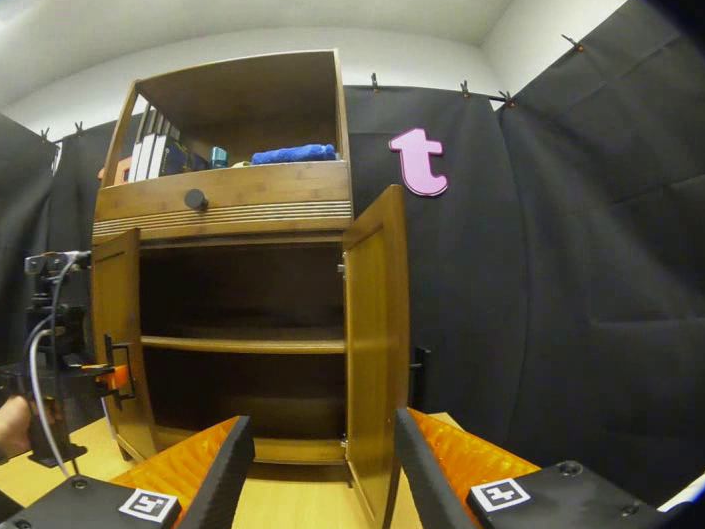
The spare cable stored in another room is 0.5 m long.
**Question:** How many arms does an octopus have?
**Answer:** An octopus has eight arms.

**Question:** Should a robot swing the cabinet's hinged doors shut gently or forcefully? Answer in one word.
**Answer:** Gently

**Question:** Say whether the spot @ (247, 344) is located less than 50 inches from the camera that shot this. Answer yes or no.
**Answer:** Yes.

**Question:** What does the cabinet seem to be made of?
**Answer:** The cabinet seems to be made of brown wood.

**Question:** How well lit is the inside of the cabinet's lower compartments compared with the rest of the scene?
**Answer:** Dark and shadowed

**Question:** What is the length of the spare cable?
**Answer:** 0.5 m

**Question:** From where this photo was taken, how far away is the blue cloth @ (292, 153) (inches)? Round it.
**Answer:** 25

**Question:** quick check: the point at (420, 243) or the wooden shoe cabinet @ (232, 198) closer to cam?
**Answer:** wooden shoe cabinet @ (232, 198)

